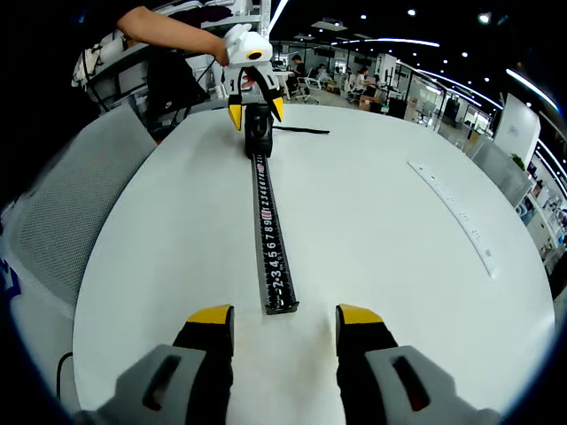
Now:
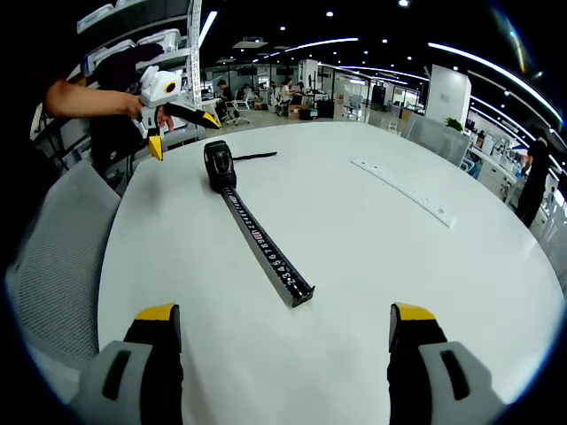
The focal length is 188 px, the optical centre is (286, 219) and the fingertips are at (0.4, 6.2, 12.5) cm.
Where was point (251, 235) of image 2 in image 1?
[259, 212]
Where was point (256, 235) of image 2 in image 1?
[266, 214]
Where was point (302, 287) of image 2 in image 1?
[287, 296]
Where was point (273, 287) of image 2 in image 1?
[257, 281]
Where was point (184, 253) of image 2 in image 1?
[188, 214]
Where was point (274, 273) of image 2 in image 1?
[263, 266]
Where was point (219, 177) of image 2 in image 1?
[253, 142]
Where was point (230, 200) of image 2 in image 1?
[256, 168]
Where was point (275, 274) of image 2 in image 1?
[264, 268]
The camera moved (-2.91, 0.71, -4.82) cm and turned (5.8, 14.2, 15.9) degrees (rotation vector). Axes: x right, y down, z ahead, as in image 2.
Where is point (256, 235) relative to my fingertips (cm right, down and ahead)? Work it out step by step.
In image 1: (266, 214)
Lens distortion: small
With the camera's turn undone = (266, 214) rotated by (-5.8, -14.2, -15.9) degrees = (219, 246)
Shift in x = 219 - 256 = -37 px
Pixels from centre = 219 - 286 = -67 px
Depth = (focal length × move right - pixels from centre × move ahead) / shift = (188 × (-2.91) - (-67) × (-4.82)) / (-37) = (-547.08 - 322.94) / (-37) = -870.02 / (-37) = 23.5 cm
Right of the camera = (x - centre x) × depth / focal length = (256 - 286) × 23.5 / 188 = -3.8 cm
Down from the camera = (y - centre y) × depth / focal length = (235 - 219) × 23.5 / 188 = 2.0 cm
Offset = (right, down, depth) - fingertips = (-3.8, 2.0, 23.5) - (0.4, 6.2, 12.5) = (-4.2, -4.2, 11.0) cm
Is that point where the fingertips would close? no
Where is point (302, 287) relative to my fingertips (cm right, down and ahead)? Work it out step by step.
In image 1: (287, 296)
Lens distortion: small
With the camera's turn undone = (287, 296) rotated by (-5.8, -14.2, -15.9) degrees = (265, 324)
Shift in x = 265 - 302 = -37 px
Pixels from centre = 265 - 286 = -21 px
Depth = (focal length × move right - pixels from centre × move ahead) / shift = (188 × (-2.91) - (-21) × (-4.82)) / (-37) = (-547.08 - 101.22) / (-37) = -648.3 / (-37) = 17.5 cm
Right of the camera ≈ 1.5 cm
Down from the camera ≈ 6.7 cm
Offset = (right, down, depth) - fingertips = (1.5, 6.7, 17.5) - (0.4, 6.2, 12.5) = (1.1, 0.5, 5.0) cm
Is that point where the fingertips would close? no
